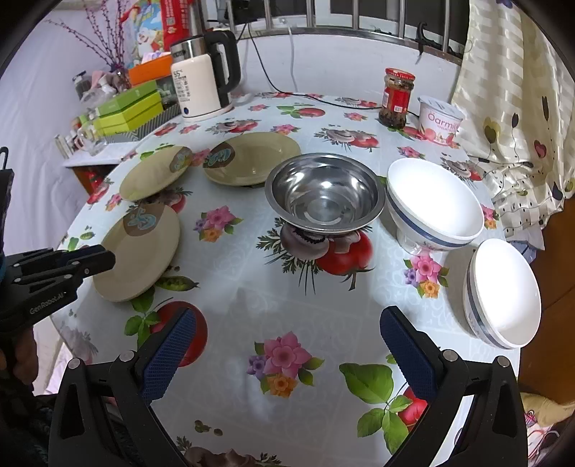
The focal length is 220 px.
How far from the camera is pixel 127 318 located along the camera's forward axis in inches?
7.39

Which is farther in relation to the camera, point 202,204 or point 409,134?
point 409,134

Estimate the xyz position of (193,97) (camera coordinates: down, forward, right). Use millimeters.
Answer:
(-360, 419, -229)

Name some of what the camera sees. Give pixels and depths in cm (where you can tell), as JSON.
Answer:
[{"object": "steel bowl", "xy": [325, 192], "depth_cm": 27.2}, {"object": "yoghurt tub", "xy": [440, 120], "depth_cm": 32.0}, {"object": "curtain", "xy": [514, 89]}]

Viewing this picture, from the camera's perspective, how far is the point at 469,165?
31.4 cm

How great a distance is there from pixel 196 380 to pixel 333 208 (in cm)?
23.2

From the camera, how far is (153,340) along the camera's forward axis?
0.07m

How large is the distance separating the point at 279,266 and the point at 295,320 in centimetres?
5.8

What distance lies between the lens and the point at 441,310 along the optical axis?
0.17m

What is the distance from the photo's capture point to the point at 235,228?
0.817ft

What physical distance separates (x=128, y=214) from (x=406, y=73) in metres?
0.57

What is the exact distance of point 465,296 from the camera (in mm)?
141

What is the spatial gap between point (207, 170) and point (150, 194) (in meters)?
0.10

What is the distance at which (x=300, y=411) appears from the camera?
0.14 m

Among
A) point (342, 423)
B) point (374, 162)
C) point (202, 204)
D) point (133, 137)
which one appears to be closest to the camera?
point (342, 423)

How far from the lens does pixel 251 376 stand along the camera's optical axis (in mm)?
157

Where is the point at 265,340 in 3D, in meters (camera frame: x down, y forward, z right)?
(0.082, 0.176, -0.018)

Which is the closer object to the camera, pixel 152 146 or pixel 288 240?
pixel 288 240
